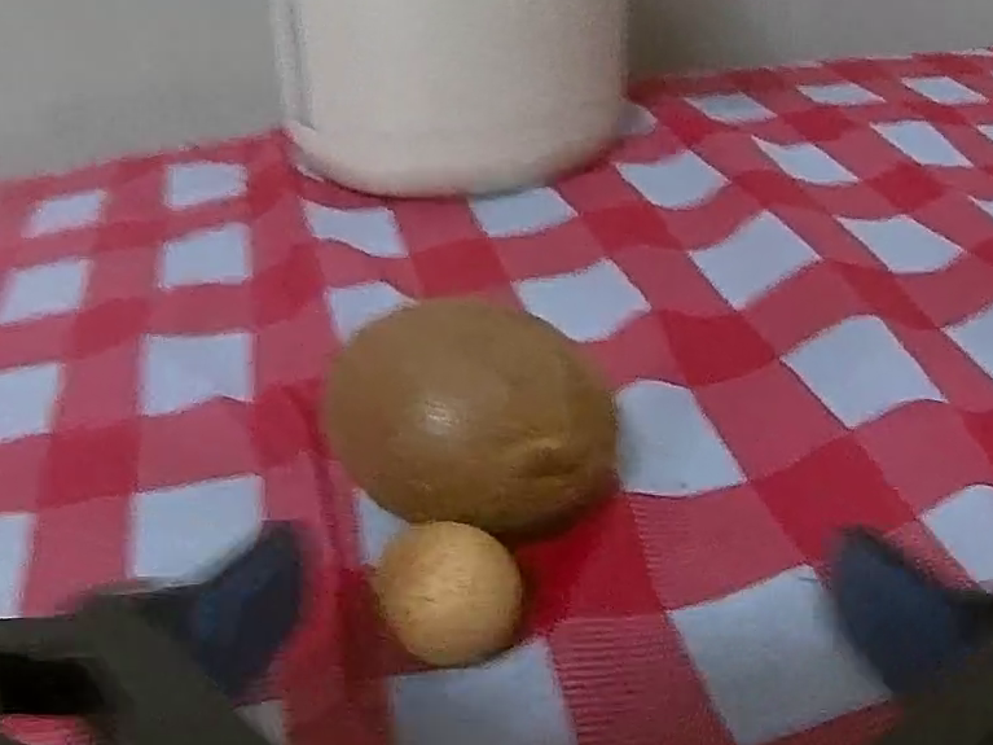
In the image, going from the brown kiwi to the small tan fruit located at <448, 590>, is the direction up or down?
down
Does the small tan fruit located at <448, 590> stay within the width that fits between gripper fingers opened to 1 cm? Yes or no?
No.
